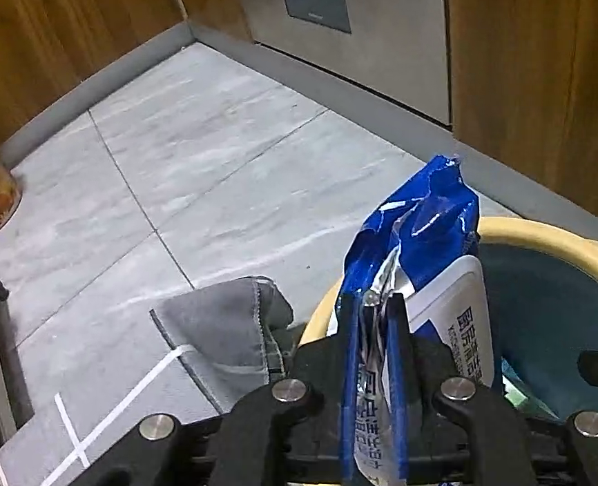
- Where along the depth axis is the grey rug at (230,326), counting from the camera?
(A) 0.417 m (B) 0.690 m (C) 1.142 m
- (A)
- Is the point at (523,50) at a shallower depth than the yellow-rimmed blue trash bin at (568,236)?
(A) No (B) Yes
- (A)
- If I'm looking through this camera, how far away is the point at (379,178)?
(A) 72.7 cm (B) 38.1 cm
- (A)
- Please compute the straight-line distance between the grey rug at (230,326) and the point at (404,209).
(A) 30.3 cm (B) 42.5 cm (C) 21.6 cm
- (A)
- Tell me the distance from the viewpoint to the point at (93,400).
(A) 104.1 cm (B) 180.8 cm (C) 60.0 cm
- (C)
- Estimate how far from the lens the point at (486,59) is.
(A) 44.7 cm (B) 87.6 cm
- (A)
